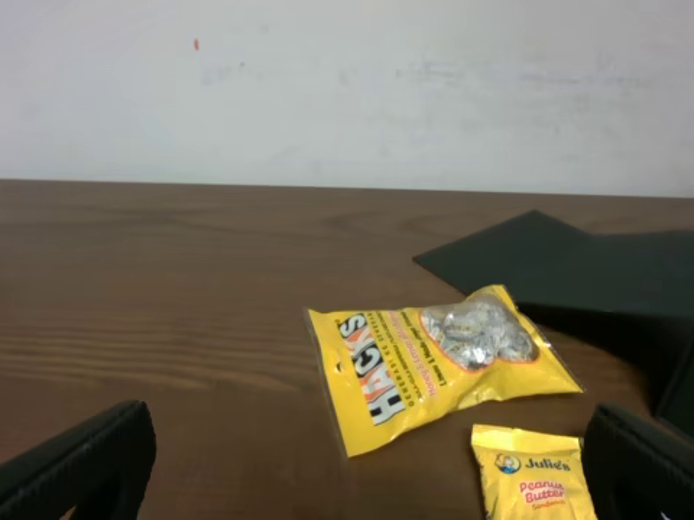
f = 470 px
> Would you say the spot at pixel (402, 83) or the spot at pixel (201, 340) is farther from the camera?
the spot at pixel (402, 83)
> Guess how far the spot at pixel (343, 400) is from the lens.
0.291m
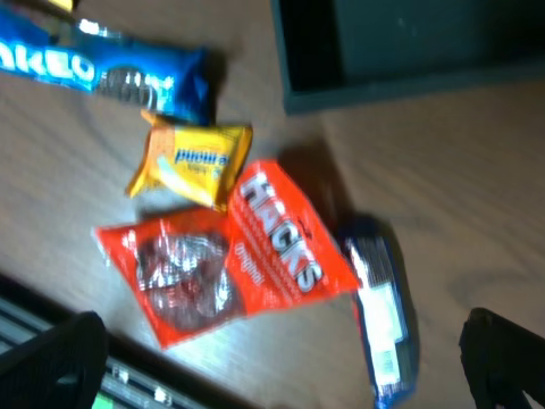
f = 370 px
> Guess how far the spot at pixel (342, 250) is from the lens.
0.259m
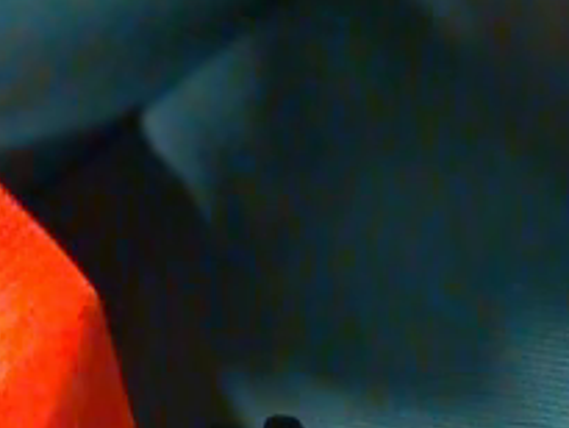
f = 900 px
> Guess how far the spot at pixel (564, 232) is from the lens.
0.115m
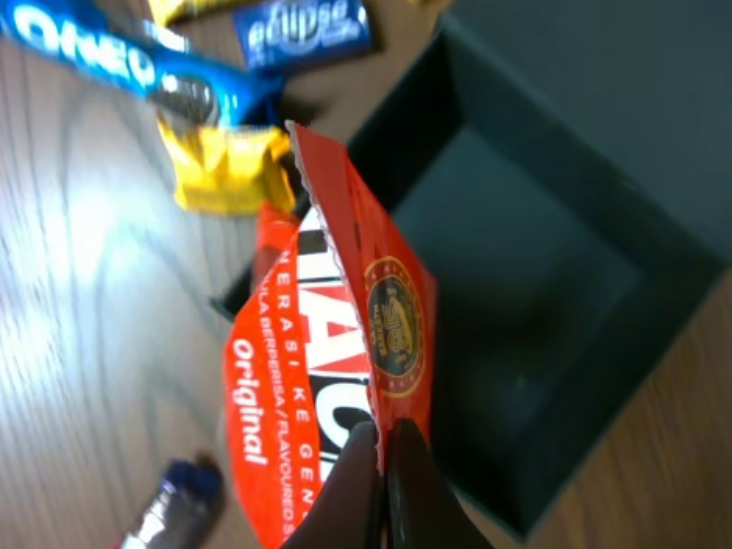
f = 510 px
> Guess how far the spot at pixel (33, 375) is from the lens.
0.319m
